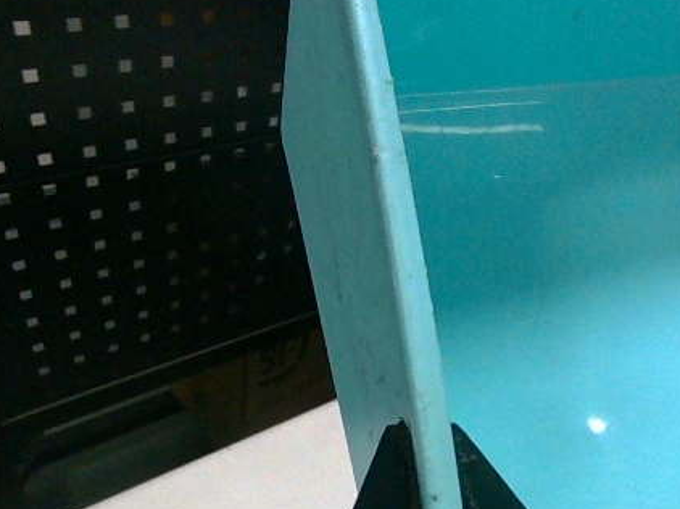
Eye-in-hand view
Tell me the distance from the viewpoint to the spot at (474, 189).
6.9 in.
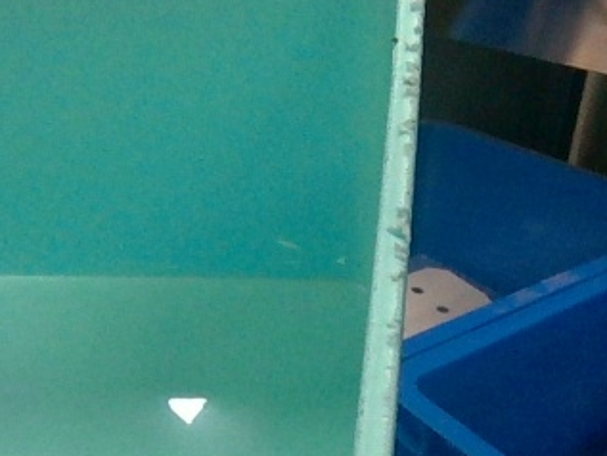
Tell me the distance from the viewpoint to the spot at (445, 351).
16.5 in.
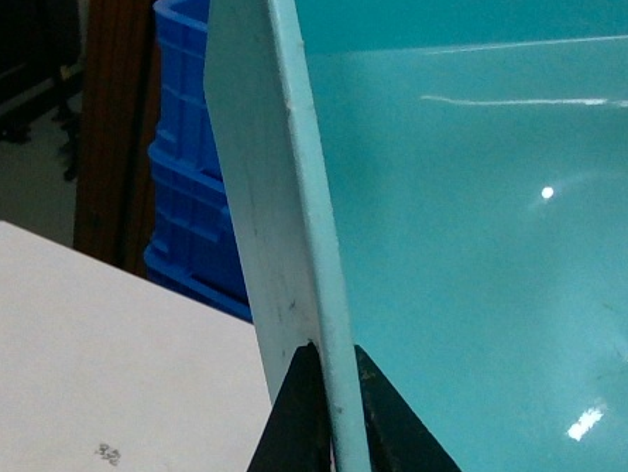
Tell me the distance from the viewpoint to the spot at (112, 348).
19.6 in.
